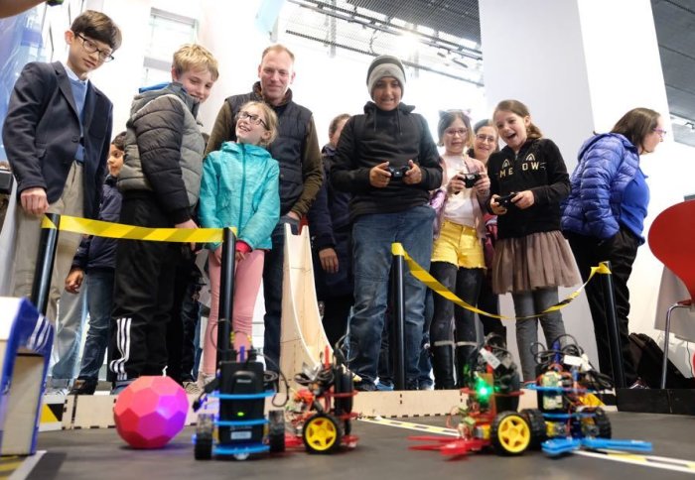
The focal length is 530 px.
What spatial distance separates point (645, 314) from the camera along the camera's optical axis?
3.52m

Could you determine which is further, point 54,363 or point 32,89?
point 54,363

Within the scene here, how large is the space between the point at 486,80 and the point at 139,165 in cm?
330

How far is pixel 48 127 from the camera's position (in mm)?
1913

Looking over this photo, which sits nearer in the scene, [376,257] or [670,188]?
[376,257]

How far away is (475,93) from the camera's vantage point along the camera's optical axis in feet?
29.0

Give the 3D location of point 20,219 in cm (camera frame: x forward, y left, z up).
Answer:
(180, 111, 7)

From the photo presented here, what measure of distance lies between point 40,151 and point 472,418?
1679mm

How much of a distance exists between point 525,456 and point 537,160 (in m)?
1.85

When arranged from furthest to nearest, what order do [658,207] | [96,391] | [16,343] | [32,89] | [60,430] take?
[658,207] > [96,391] > [32,89] > [60,430] > [16,343]

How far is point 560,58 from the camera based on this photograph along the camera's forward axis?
12.6 ft

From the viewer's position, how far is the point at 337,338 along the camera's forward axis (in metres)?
2.66

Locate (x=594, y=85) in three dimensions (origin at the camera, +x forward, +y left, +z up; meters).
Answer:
(3.65, -1.71, 1.07)

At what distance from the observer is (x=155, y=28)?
6.74 meters

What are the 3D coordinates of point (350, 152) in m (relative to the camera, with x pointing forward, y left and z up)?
(2.42, -0.02, 0.40)

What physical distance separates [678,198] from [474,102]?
17.7 feet

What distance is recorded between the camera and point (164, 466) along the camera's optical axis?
3.15ft

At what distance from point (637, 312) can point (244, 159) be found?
2.81 m

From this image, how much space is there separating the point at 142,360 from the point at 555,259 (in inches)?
70.1

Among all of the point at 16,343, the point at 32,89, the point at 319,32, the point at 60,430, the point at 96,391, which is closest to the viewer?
the point at 16,343

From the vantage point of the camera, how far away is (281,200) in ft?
7.73

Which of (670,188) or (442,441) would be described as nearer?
(442,441)

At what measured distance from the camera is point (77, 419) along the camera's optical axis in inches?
65.0
